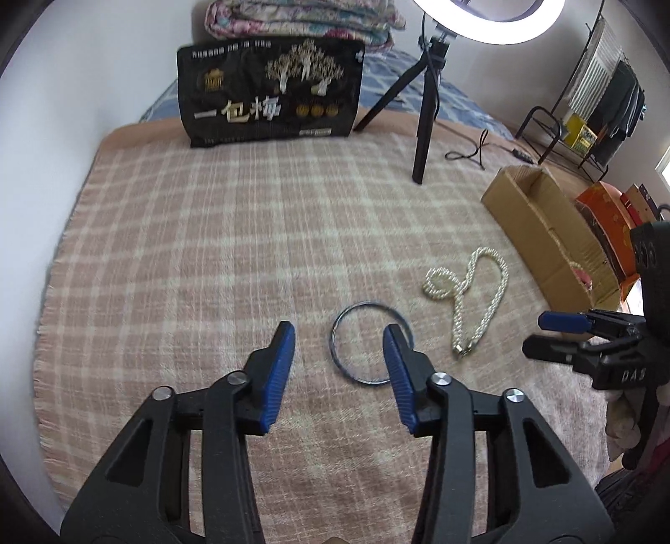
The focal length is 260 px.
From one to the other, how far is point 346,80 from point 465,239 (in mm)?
250

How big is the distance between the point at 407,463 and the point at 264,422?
5.89 inches

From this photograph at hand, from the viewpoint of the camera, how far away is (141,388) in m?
0.134

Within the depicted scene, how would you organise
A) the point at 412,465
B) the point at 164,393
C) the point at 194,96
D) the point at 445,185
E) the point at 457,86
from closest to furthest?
the point at 164,393, the point at 412,465, the point at 194,96, the point at 445,185, the point at 457,86

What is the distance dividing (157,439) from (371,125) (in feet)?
1.466

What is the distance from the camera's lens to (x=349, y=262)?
0.752 feet

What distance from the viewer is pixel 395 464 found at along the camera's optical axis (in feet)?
0.472

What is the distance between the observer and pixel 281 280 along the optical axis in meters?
0.208

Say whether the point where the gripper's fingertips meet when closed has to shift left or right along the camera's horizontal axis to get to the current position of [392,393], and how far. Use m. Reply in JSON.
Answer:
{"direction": "right", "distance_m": 0.042}

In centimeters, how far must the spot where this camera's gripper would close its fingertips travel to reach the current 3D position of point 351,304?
7.9

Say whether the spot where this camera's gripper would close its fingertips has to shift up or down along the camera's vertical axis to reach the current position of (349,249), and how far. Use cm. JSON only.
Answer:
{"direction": "up", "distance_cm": 4.8}

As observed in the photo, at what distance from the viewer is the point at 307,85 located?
0.265 metres

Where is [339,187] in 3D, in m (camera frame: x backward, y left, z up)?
(-0.279, -0.003, 0.085)

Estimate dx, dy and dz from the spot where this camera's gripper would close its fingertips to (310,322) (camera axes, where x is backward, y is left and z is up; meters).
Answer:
(-0.063, 0.020, -0.010)

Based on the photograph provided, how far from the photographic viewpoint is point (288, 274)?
21.2 centimetres

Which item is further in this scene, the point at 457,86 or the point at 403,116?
the point at 457,86

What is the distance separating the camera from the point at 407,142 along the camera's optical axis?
0.366m

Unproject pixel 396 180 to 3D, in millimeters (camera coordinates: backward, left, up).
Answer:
(-308, -75, 106)

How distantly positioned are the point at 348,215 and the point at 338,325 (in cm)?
11.5

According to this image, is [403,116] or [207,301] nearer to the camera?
[207,301]

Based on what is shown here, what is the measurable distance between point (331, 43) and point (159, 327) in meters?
0.350

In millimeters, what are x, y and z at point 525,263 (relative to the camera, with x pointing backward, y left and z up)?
(-273, -249, 1)

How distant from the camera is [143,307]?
0.550 ft

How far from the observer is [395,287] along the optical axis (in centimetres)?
22.4

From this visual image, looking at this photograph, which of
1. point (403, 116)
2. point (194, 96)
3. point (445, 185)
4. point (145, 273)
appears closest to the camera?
point (145, 273)

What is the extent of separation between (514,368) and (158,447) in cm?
27.7
